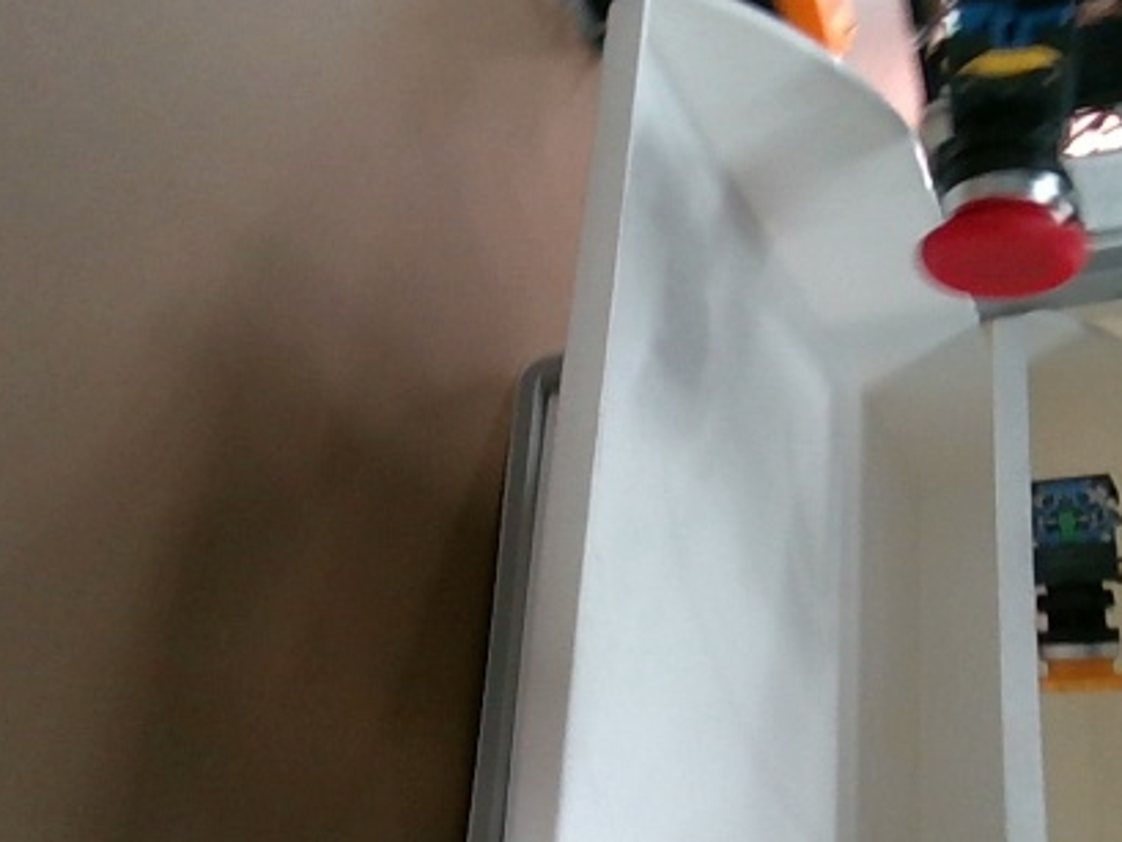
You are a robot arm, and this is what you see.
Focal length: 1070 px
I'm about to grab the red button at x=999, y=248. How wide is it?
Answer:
1.7 in
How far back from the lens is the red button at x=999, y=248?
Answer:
11.1 in
